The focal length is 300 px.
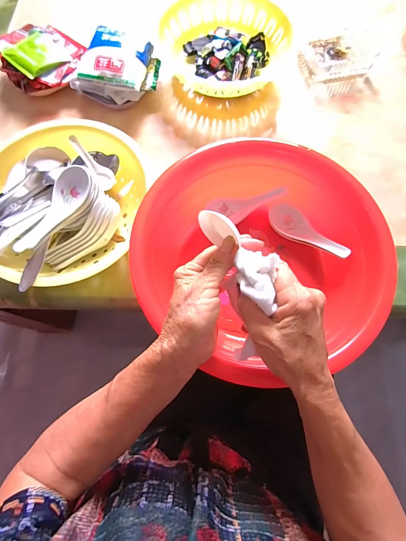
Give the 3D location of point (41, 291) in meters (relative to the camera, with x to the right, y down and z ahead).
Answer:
(-0.230, 0.029, 0.424)

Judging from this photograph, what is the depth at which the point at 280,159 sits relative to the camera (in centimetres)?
40.6

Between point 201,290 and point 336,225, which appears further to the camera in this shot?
point 336,225

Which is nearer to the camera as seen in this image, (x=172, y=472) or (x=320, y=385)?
(x=320, y=385)

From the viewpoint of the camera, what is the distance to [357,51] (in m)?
0.57

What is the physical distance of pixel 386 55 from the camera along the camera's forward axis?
0.57 m

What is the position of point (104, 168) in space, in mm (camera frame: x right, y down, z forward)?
(-151, -156, 451)

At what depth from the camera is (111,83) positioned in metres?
0.49

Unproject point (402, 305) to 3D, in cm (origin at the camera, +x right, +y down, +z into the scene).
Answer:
(28.5, 4.9, 43.3)

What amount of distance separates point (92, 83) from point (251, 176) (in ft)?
1.05

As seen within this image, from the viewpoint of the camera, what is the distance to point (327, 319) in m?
0.38

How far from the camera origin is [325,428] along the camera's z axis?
246 millimetres

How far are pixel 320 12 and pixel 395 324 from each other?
0.80 metres

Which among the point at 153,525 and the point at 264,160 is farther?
the point at 264,160

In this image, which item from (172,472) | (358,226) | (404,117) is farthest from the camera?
(404,117)

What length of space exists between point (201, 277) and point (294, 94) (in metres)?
0.48

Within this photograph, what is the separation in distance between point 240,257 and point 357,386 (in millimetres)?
743

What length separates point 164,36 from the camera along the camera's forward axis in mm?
532

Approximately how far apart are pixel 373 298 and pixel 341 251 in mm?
81

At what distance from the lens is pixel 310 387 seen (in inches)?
9.61

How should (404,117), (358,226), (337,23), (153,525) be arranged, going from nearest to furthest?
(153,525), (358,226), (404,117), (337,23)

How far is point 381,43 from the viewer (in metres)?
0.58

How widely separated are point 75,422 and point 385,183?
0.54m
